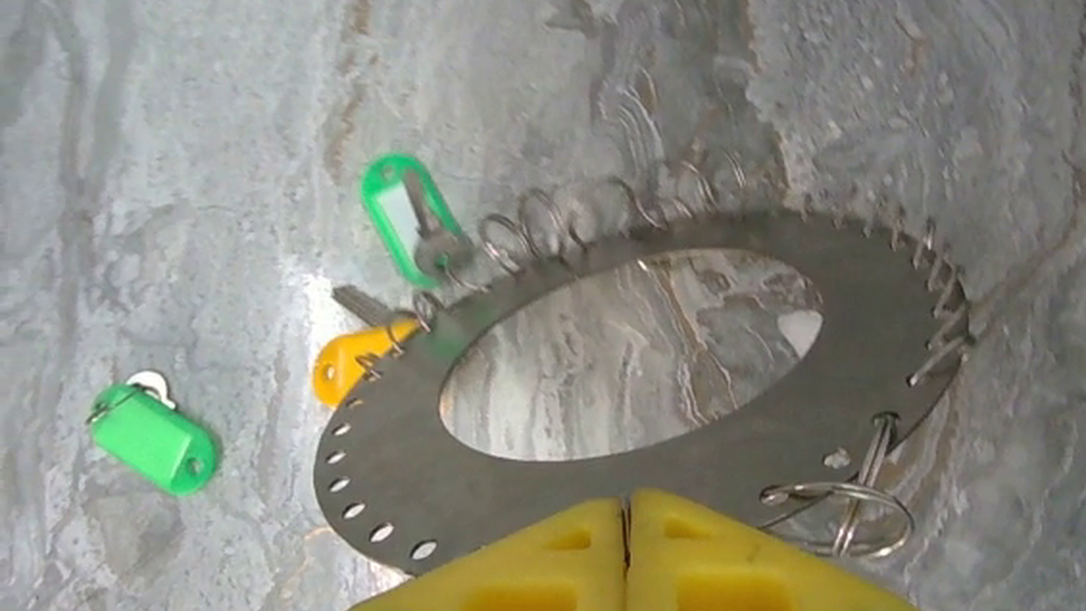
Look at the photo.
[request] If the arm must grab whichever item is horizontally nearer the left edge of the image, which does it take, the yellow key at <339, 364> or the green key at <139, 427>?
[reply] The green key.
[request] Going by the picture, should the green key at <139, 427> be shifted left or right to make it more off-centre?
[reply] Left.
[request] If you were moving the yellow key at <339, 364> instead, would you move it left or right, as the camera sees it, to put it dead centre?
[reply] Right.
